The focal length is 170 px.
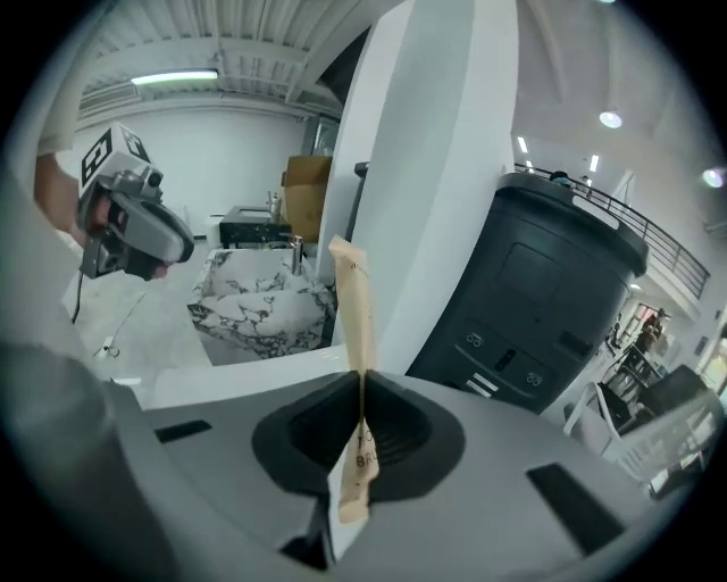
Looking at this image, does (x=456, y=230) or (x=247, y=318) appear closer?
(x=456, y=230)

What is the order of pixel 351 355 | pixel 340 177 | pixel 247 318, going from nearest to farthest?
pixel 351 355 < pixel 247 318 < pixel 340 177

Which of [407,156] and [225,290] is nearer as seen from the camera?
[407,156]

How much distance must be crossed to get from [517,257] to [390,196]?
36.5 centimetres

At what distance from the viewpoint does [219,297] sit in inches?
16.54

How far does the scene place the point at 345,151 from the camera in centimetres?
93.0

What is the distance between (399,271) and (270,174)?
3683 mm

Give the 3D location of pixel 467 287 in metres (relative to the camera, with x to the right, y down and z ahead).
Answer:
(0.316, -0.004, 0.471)

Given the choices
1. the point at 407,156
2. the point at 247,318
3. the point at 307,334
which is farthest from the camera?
the point at 307,334

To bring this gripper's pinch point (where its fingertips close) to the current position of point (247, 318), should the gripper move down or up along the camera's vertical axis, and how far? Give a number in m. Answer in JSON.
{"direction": "down", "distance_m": 0.046}

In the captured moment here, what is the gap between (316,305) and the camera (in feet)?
2.016

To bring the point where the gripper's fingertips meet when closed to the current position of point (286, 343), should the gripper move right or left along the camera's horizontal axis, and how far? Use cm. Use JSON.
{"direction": "left", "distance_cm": 29.4}

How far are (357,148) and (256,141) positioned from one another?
2.887 meters

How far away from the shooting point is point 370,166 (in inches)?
13.70

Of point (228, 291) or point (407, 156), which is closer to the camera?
point (407, 156)

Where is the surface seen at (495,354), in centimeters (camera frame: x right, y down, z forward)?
(40.2, 19.9, 42.4)

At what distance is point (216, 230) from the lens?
90.18 inches

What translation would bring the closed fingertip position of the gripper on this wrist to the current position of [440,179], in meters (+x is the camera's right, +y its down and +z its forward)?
(0.127, -0.222, 0.119)

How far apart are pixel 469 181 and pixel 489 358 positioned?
0.493 metres

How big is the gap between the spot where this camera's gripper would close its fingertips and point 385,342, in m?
0.302

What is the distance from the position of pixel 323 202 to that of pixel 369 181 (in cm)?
101.9

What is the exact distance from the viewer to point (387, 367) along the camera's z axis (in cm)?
49.5

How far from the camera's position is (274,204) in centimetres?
150.7

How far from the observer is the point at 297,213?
121.0cm

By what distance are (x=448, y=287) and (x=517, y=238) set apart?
0.751 ft

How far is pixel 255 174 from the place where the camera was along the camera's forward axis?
2.555 meters

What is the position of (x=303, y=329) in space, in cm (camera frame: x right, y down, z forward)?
(-22.9, 15.9, 64.0)
